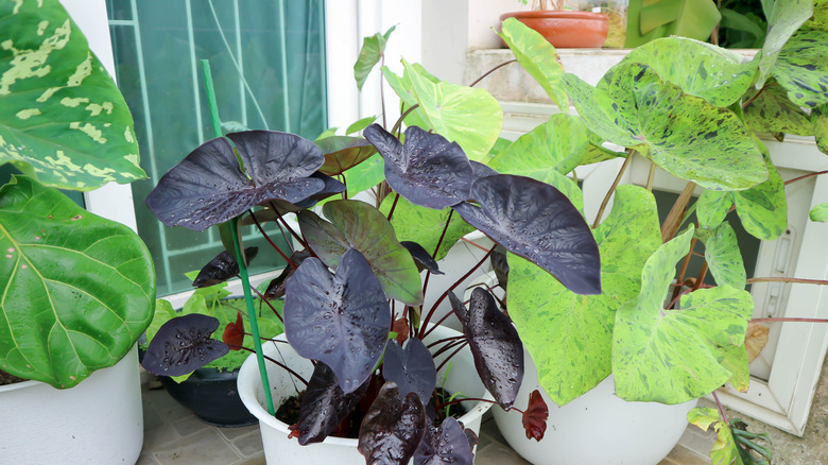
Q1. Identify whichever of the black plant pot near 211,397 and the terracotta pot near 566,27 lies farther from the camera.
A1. the terracotta pot

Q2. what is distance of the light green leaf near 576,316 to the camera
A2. approx. 100.1 centimeters

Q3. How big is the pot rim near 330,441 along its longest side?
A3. approx. 34.3 centimeters

